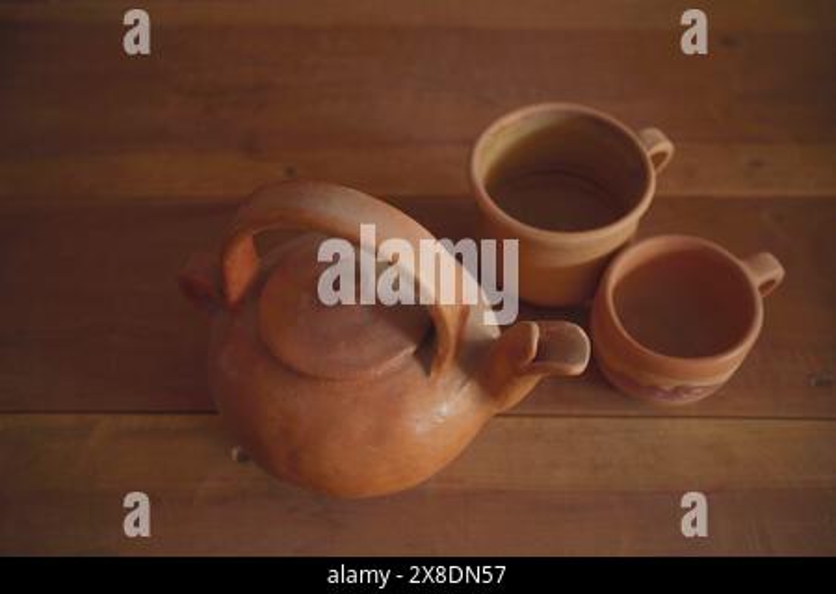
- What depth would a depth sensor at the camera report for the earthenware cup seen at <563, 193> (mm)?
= 748
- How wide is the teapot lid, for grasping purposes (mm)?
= 76
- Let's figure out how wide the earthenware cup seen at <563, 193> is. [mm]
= 102
